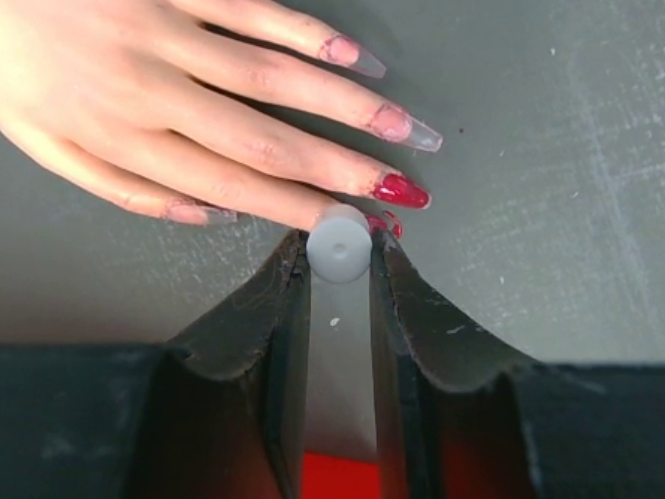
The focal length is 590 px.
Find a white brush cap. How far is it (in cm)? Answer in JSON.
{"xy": [339, 238], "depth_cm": 12.6}
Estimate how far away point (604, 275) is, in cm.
20.2
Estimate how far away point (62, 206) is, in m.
0.228
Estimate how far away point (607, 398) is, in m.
0.032
